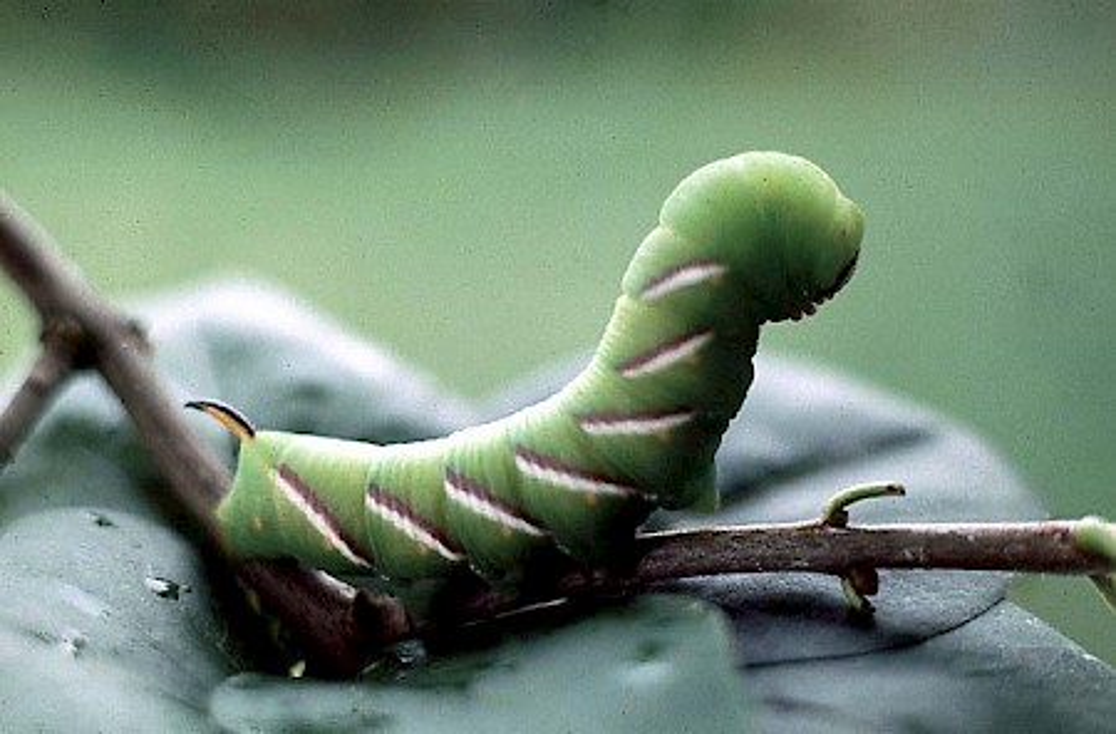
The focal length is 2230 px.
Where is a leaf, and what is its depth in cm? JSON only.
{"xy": [802, 474], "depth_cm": 21.7}
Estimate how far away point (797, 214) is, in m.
0.176
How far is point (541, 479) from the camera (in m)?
0.181
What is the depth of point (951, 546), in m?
0.161
